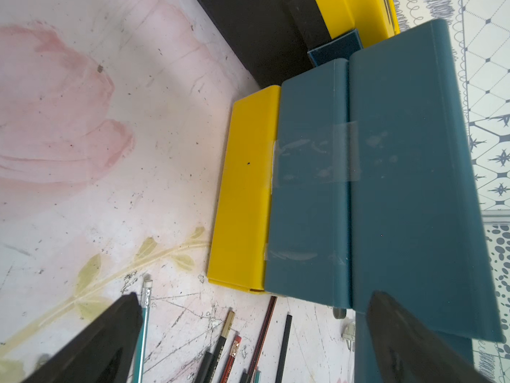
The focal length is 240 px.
The lateral move that lines the hand up with the yellow lowest drawer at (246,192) is 0.8 cm left.
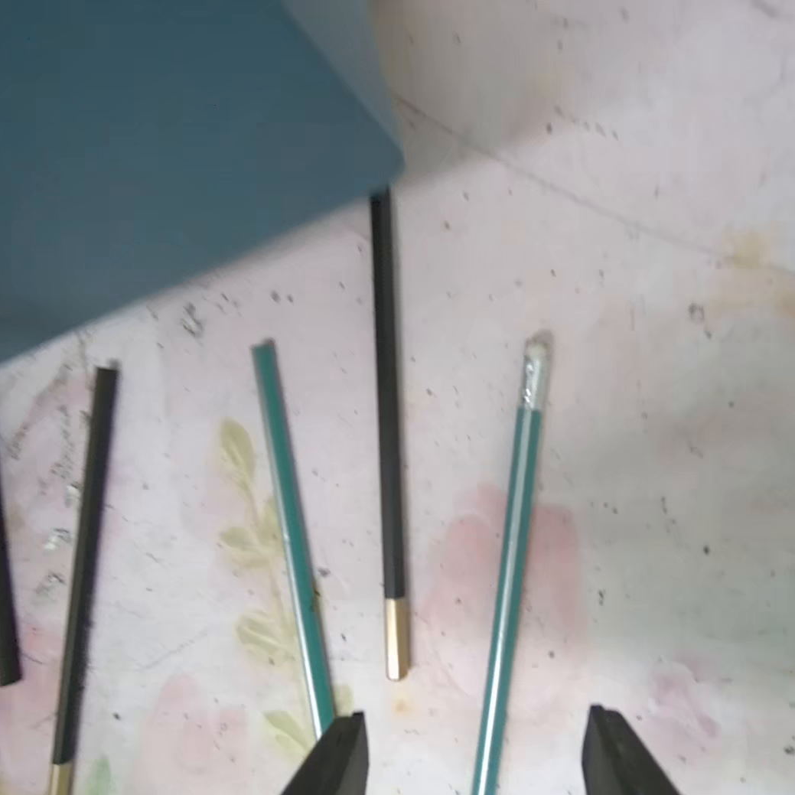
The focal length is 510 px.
The lateral move that lines the hand up with the teal striped pencil at (508,572) is 1.1 cm right.
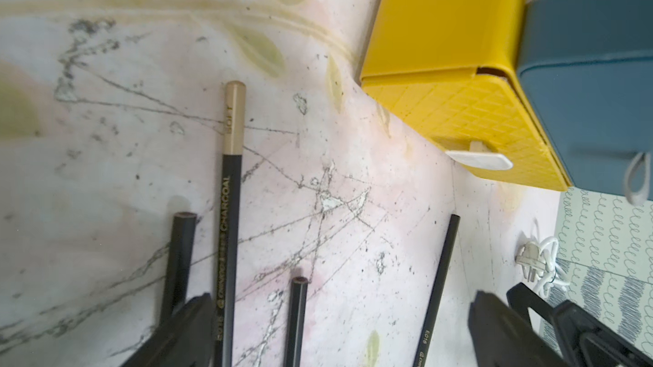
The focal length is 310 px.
The lateral move that lines the hand up with the shorter pencil at (296,337) is 2.2 cm left.
